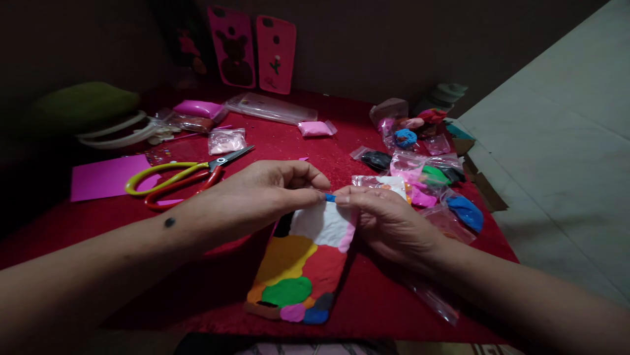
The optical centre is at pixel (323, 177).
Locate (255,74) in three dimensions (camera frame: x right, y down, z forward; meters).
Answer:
(-0.161, -0.323, 0.368)

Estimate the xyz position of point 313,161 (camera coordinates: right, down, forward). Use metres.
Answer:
(-0.018, -0.036, 0.273)

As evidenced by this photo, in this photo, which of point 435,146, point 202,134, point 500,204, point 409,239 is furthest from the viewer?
point 500,204

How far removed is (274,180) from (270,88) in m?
0.411

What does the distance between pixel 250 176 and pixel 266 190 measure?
0.018 metres

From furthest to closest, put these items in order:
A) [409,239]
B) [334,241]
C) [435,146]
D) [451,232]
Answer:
[435,146]
[451,232]
[334,241]
[409,239]

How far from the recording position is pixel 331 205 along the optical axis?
0.508 ft

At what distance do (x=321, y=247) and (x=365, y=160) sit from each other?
201mm

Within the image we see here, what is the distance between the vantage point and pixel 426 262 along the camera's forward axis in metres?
0.129

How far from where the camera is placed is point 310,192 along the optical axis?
0.412 ft

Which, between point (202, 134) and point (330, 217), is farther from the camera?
point (202, 134)

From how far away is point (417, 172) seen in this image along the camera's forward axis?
0.265m

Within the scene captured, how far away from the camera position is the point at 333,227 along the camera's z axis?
5.98 inches

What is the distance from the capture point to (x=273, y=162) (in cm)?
12.6

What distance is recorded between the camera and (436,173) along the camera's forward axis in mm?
262

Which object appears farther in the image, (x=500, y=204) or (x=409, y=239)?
(x=500, y=204)

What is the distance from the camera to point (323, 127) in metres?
0.310

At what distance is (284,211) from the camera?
0.338ft

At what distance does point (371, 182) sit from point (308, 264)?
17.2 centimetres

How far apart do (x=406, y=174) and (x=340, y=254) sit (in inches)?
7.90

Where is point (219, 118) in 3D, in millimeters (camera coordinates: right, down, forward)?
(-195, -146, 292)

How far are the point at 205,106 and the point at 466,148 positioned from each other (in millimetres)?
1779
